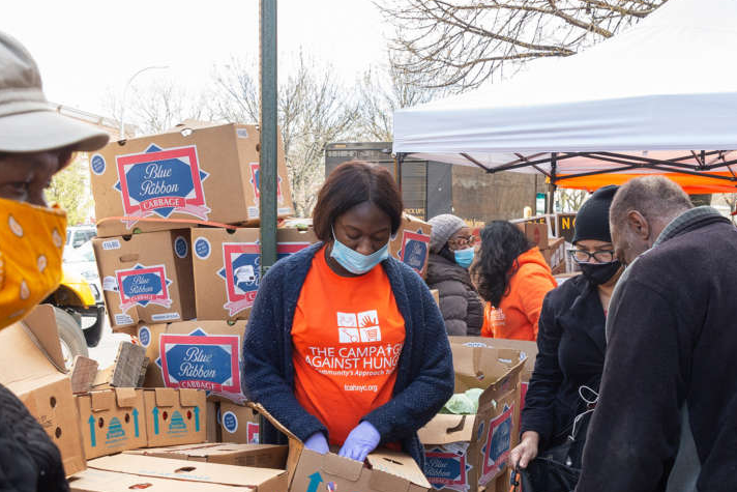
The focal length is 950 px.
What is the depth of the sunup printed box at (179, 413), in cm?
357.6
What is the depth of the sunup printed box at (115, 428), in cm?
323.8
